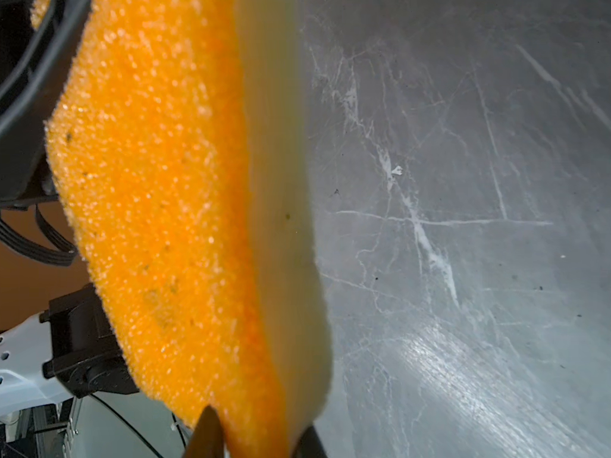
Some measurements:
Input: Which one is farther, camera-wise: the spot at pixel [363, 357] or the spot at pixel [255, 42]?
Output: Out of the spot at pixel [363, 357] and the spot at pixel [255, 42], the one further from the camera is the spot at pixel [363, 357].
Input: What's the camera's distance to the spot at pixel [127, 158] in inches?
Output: From where the picture was taken, the spot at pixel [127, 158] is about 3.1 inches away.
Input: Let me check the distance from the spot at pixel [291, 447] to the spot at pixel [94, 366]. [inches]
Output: Measured in 3D, the distance from the spot at pixel [291, 447] to the spot at pixel [94, 366] is 12.0 inches.
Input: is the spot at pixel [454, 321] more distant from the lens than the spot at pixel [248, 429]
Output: yep
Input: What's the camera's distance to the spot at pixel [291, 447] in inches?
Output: The camera's distance to the spot at pixel [291, 447] comes out to 3.1 inches.
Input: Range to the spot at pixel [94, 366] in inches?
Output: In this image, the depth of the spot at pixel [94, 366] is roughly 12.7 inches.
